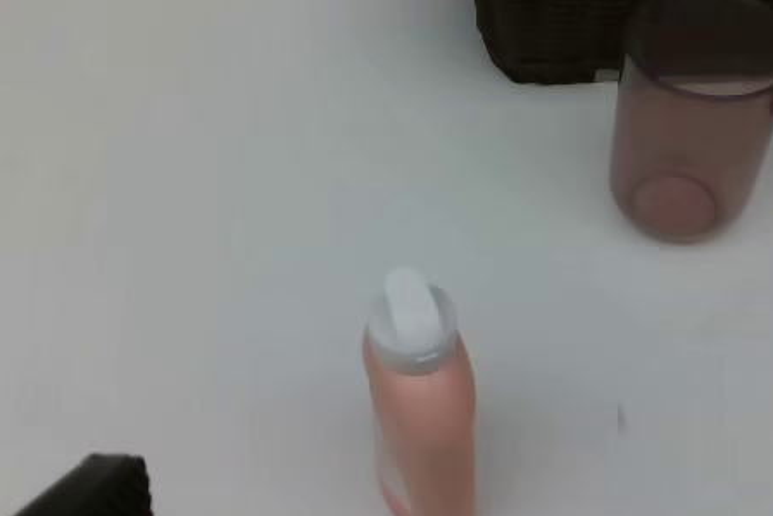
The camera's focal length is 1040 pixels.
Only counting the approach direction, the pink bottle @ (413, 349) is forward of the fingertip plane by 7 in.
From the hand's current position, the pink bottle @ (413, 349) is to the left.
